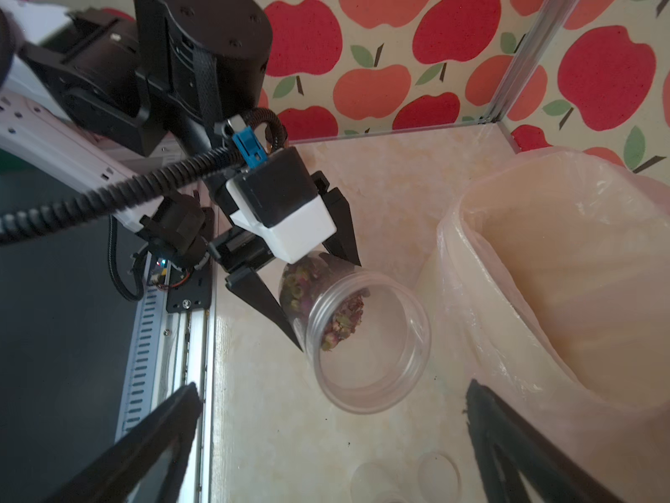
What's the depth to point column 136, row 40? (in metres) Number only. -> 0.187
How far away does point column 319, row 237 sit from the point where this was shot? (in metres) Number only. -> 0.144
How far does point column 422, row 28 lie from the point of view of this shot? (in metres) Number only. -> 0.558
